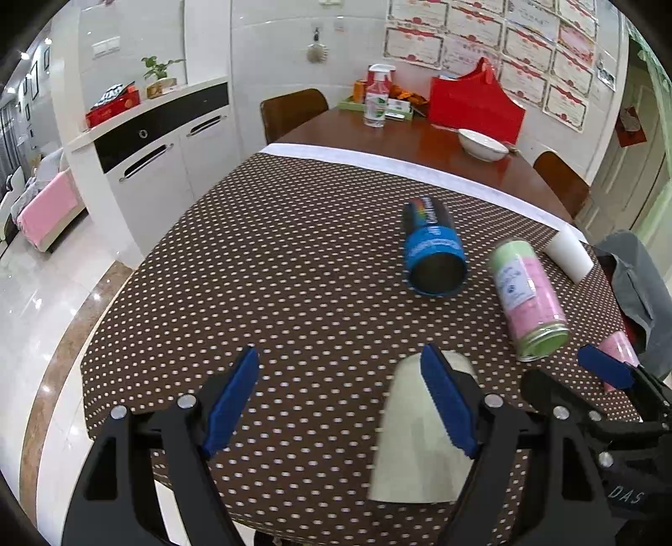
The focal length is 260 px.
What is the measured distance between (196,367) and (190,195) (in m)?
1.262

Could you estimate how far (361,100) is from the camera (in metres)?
0.944

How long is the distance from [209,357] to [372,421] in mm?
159

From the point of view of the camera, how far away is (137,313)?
23.3 centimetres

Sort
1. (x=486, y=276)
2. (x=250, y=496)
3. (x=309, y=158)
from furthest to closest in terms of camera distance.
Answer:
(x=309, y=158), (x=486, y=276), (x=250, y=496)

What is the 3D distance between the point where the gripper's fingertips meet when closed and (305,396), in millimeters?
98

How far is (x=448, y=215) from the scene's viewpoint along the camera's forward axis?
0.934 feet

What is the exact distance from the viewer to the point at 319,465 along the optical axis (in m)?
0.163

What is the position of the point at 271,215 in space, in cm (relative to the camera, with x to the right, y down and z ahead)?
(-9.7, -9.5, 35.6)

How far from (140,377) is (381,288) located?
275mm

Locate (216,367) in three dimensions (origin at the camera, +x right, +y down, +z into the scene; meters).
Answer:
(-0.111, 0.079, 0.210)

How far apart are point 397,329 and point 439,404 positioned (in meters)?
0.163

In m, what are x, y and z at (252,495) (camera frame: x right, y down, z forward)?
(-0.066, 0.165, 0.139)

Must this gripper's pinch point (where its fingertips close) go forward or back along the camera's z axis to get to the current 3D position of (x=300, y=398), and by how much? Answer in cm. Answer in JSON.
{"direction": "forward", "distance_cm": 7.0}

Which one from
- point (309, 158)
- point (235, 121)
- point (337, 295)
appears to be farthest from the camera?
point (235, 121)

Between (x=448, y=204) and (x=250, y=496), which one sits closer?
(x=250, y=496)

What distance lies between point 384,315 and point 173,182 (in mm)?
1233

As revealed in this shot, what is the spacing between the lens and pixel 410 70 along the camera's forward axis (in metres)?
0.870

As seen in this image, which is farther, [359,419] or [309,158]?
[309,158]

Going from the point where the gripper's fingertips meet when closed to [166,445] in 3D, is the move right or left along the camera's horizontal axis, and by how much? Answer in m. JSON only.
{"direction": "left", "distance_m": 0.047}

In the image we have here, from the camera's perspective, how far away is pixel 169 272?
0.276 m

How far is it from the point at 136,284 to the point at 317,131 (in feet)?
1.966

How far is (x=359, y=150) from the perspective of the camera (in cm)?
54.3

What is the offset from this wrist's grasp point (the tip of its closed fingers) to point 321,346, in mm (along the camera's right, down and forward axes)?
(-15, 25, 103)

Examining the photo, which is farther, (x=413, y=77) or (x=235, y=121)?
(x=235, y=121)

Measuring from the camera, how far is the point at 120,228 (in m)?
0.830

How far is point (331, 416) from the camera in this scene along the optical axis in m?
0.192
